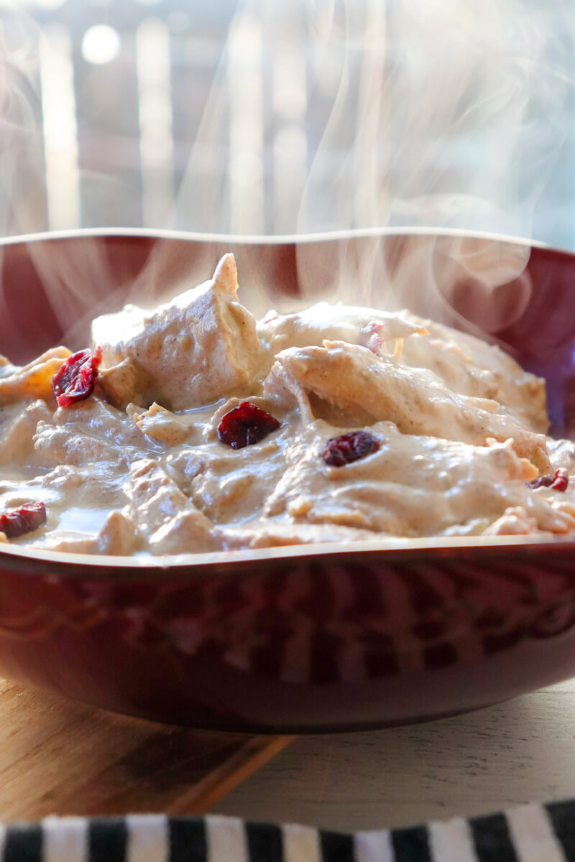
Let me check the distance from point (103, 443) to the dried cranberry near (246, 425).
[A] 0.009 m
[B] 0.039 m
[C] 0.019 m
[B]
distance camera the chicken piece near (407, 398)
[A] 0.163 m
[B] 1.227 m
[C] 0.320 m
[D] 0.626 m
[C]
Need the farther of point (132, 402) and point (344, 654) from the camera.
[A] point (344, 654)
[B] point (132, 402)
[B]
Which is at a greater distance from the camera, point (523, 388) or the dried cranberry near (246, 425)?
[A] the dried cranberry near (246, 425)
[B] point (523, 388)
[B]
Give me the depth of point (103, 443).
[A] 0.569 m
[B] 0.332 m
[B]
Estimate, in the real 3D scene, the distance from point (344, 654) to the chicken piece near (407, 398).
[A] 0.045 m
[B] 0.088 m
[B]
